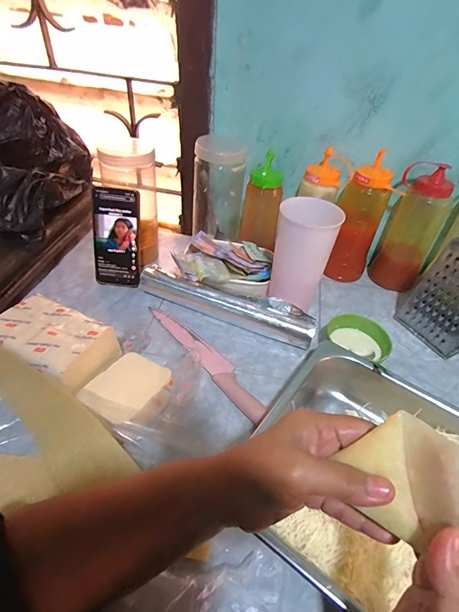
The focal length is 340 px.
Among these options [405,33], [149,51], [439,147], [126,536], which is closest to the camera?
[126,536]

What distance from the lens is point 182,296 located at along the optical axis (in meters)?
0.581

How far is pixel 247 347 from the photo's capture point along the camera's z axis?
53.4 cm

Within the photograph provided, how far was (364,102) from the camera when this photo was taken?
1.796 ft

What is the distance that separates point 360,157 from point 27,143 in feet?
1.888

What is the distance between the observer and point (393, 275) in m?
0.659

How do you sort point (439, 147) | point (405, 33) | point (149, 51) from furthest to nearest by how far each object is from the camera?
point (149, 51) > point (439, 147) > point (405, 33)

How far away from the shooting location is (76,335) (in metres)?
0.429

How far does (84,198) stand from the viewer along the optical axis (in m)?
0.676

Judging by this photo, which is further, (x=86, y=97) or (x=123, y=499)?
(x=86, y=97)

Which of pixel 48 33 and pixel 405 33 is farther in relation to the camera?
pixel 48 33

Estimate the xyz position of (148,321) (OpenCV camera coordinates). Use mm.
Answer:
(-133, 26, 559)

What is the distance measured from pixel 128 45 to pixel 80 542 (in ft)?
2.592

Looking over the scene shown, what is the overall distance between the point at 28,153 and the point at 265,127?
416 mm

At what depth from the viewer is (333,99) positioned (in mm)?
556

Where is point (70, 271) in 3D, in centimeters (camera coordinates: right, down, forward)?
(-30.2, -6.6, 64.9)

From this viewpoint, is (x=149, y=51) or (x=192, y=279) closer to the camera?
(x=192, y=279)

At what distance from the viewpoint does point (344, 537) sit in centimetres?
30.9

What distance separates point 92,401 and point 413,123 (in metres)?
0.633

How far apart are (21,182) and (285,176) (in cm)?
44.6

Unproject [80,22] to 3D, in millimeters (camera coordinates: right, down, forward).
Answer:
(-270, -511, 618)

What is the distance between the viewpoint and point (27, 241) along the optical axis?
53.6 centimetres

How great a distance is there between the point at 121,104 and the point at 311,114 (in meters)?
0.421
